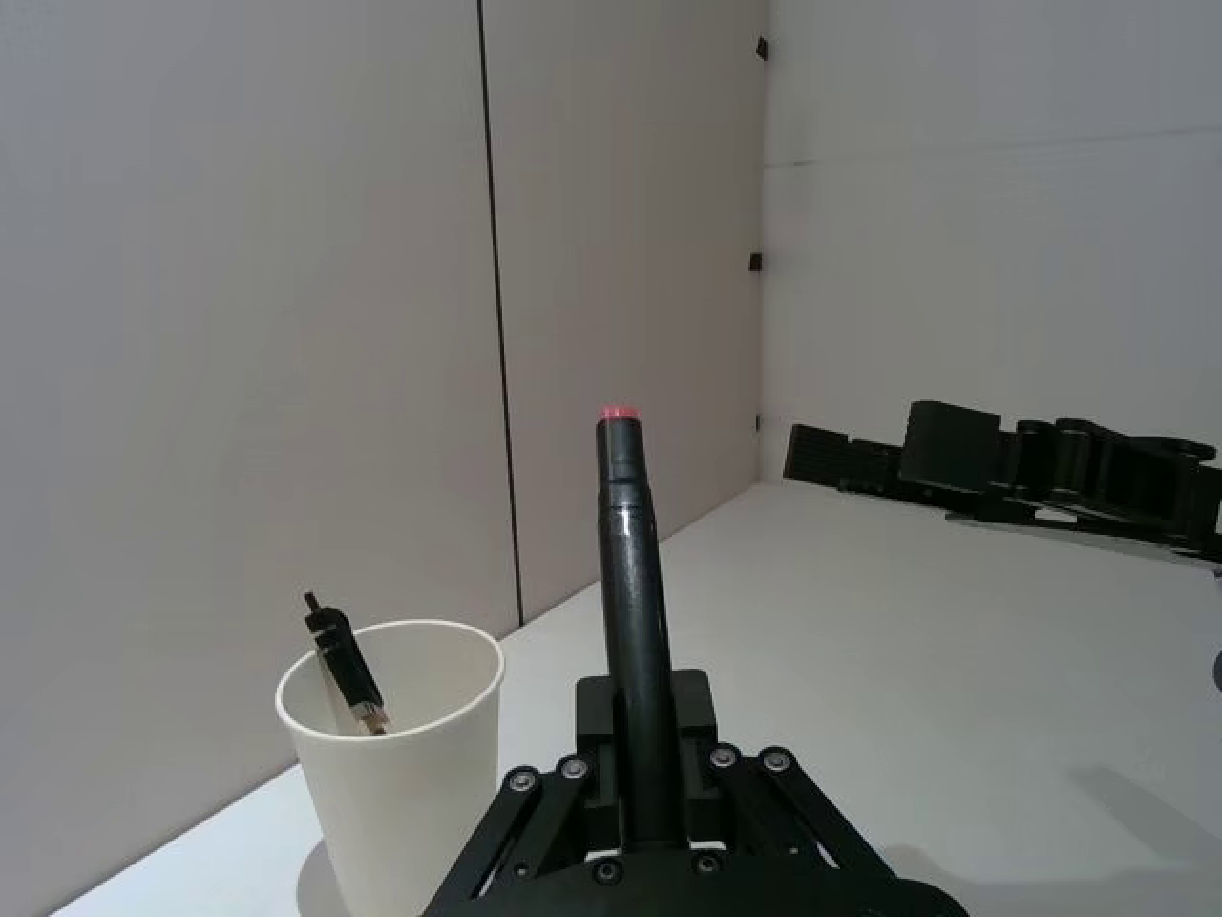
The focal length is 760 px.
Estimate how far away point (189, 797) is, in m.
0.374
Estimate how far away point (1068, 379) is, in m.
0.651
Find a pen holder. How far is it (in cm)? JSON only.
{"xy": [401, 797], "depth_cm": 27.4}
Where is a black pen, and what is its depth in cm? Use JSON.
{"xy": [329, 625], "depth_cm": 31.6}
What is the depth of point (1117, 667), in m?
0.509
